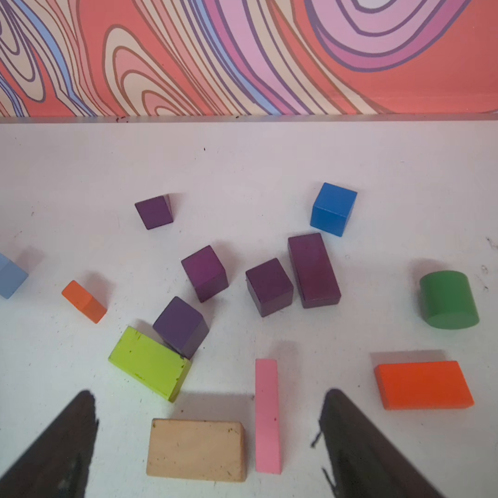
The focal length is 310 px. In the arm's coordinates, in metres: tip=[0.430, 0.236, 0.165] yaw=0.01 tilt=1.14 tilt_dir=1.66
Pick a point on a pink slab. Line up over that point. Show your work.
Pink slab: at (267, 415)
Spot straight below the gripper: (241, 452)
Gap right in the image ≈ 0.017 m
Gap up in the image ≈ 0.019 m
Image right, in the arm's axes = (cos(yaw), sin(yaw)) = (cos(0.01), sin(0.01)) = (1.000, 0.010)
Image up, in the arm's axes = (-sin(yaw), cos(yaw)) = (-0.010, 1.000)
Move = gap right × image right + gap up × image up = 0.017 × (1.000, 0.010) + 0.019 × (-0.010, 1.000) = (0.017, 0.019) m
Target = tip + move = (0.430, 0.236) + (0.017, 0.019) = (0.447, 0.255) m
Distance to move = √(0.017² + 0.019²) = 0.025 m
Lined up before moving (within 0.02 m)? 0.025 ≥ 0.02, so no
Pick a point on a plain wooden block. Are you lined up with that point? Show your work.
Plain wooden block: at (196, 449)
Spot straight below the gripper: (241, 452)
Gap right in the image ≈ -0.029 m
Gap up in the image ≈ 0.002 m
Image right, in the arm's axes = (cos(yaw), sin(yaw)) = (cos(0.01), sin(0.01)) = (1.000, 0.010)
Image up, in the arm's axes = (-sin(yaw), cos(yaw)) = (-0.010, 1.000)
Move = gap right × image right + gap up × image up = -0.029 × (1.000, 0.010) + 0.002 × (-0.010, 1.000) = (-0.029, 0.002) m
Target = tip + move = (0.430, 0.236) + (-0.029, 0.002) = (0.401, 0.238) m
Distance to move = √((-0.029)² + 0.002²) = 0.029 m
Lined up (within 0.02 m)? 0.029 ≥ 0.02, so no
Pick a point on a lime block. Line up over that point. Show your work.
Lime block: at (149, 362)
Spot straight below the gripper: (241, 452)
Gap right in the image ≈ -0.071 m
Gap up in the image ≈ 0.058 m
Image right, in the arm's axes = (cos(yaw), sin(yaw)) = (cos(0.01), sin(0.01)) = (1.000, 0.010)
Image up, in the arm's axes = (-sin(yaw), cos(yaw)) = (-0.010, 1.000)
Move = gap right × image right + gap up × image up = -0.071 × (1.000, 0.010) + 0.058 × (-0.010, 1.000) = (-0.072, 0.057) m
Target = tip + move = (0.430, 0.236) + (-0.072, 0.057) = (0.358, 0.293) m
Distance to move = √((-0.072)² + 0.057²) = 0.092 m
Lined up before moving (within 0.02 m)? 0.092 ≥ 0.02, so no
